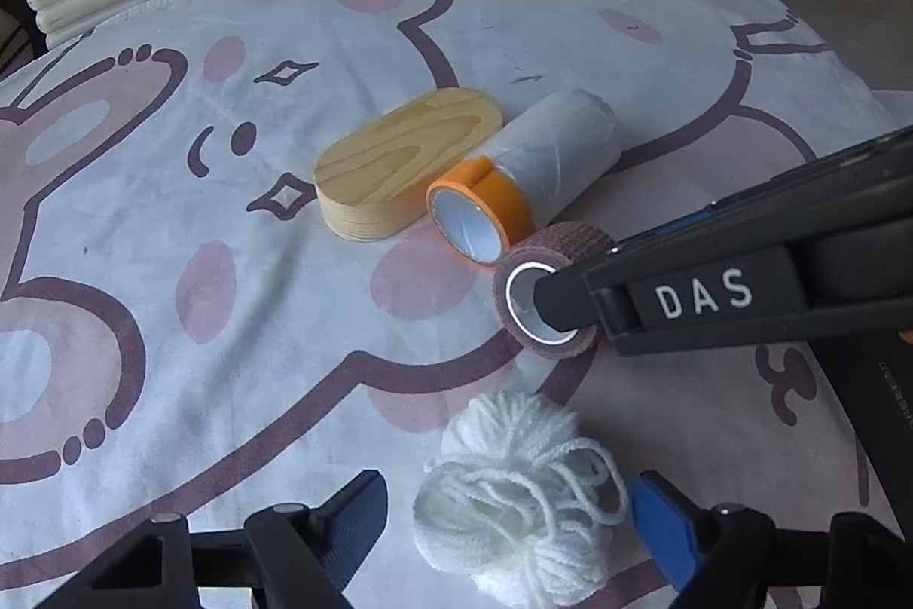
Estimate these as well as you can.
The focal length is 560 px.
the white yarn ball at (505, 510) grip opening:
2 inches.
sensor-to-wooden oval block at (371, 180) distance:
9 inches.
